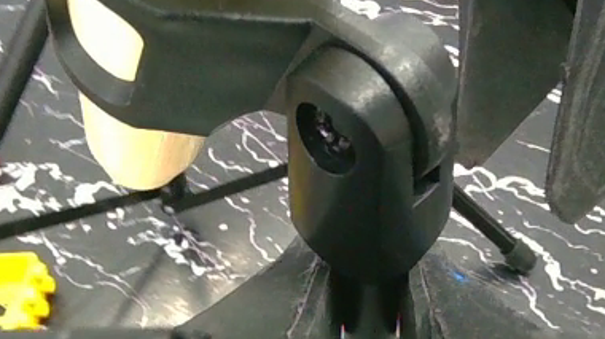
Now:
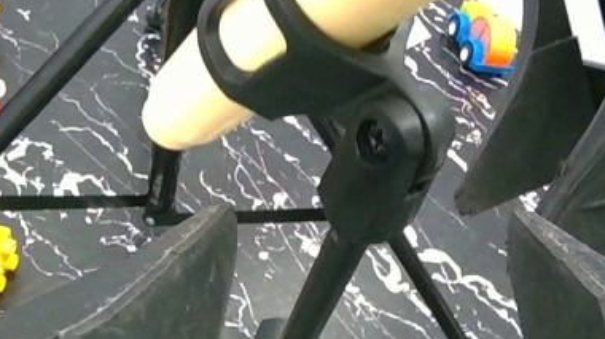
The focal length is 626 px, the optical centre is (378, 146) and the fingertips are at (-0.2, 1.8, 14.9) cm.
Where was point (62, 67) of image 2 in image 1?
[8, 89]
